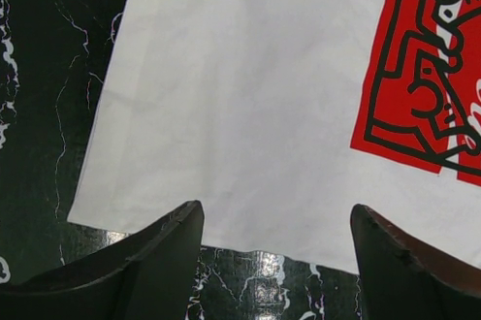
Q: lateral offset of the white t-shirt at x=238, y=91 from the end effector's fingertips. Give it in millimeters. -> 38 mm left.
What's the camera's distance to the white t-shirt? Give it in millimeters. -> 332 mm.
